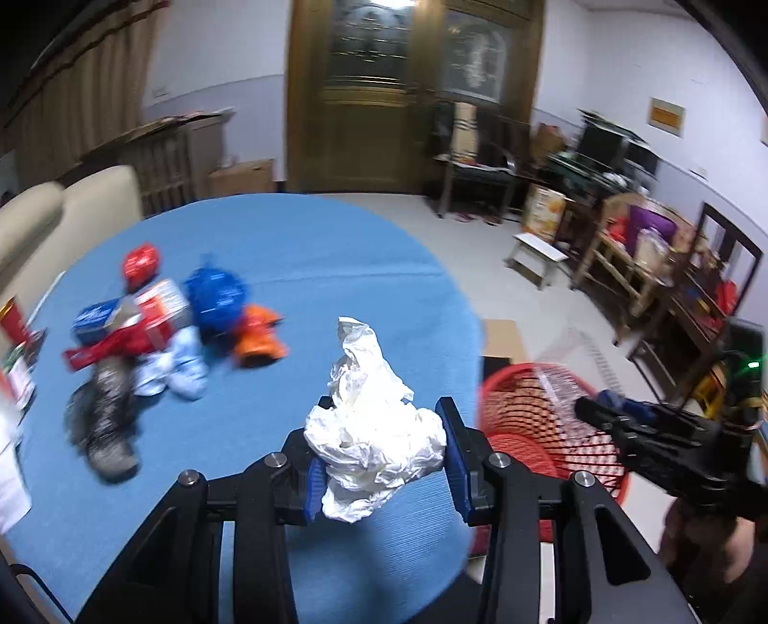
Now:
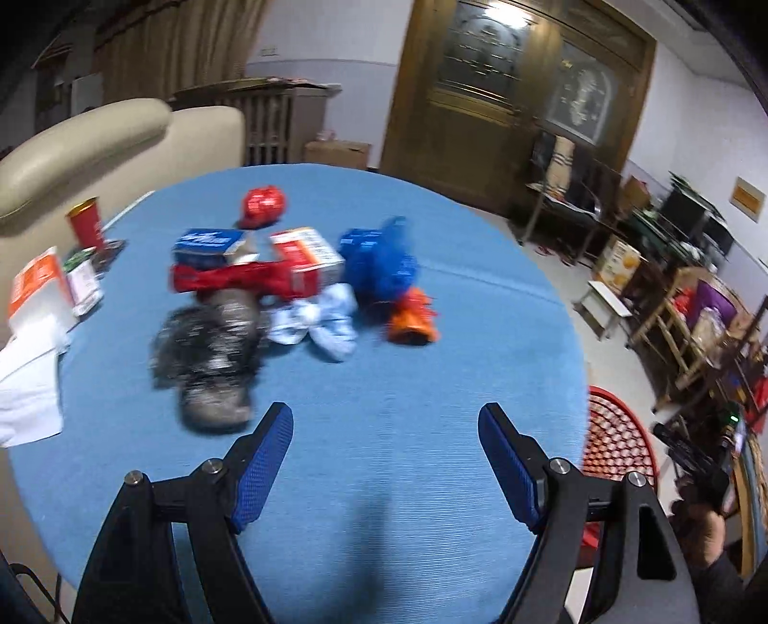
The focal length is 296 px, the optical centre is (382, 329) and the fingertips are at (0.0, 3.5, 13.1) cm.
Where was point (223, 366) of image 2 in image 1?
[106, 426]
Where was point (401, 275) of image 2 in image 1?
[222, 306]
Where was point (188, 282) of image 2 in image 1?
[82, 359]
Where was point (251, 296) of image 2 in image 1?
[122, 359]
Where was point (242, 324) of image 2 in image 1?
[112, 388]
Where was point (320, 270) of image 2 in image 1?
[169, 320]
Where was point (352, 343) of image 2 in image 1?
[202, 380]
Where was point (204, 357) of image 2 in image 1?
[93, 422]
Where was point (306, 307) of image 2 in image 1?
[161, 357]
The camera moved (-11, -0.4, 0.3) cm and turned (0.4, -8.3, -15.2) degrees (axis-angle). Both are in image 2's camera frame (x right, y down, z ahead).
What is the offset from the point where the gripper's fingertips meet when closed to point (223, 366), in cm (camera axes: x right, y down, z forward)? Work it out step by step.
Match in image 1: (106, 426)
Lens distortion: too large to triangulate
Depth ≈ 18.2 cm
Right of the camera ≈ -10.9 cm
Down from the camera ≈ 2.5 cm
From the fingertips = (right, down, depth) - fingertips = (-10.9, 2.5, 18.2) - (0.0, 3.5, 13.1) = (-10.9, -1.0, 5.1) cm
Between the fingers? no
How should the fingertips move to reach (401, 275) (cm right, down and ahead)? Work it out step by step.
Match in image 1: (222, 306)
Lens distortion: too large to triangulate
Depth ≈ 24.3 cm
Right of the camera = (x - centre x) × depth / focal length = (401 - 382) × 24.3 / 296 = 1.6 cm
Down from the camera = (y - centre y) × depth / focal length = (275 - 329) × 24.3 / 296 = -4.4 cm
From the fingertips = (right, down, depth) - fingertips = (1.6, -4.4, 24.3) - (0.0, 3.5, 13.1) = (1.6, -7.9, 11.2) cm
Between the fingers? no
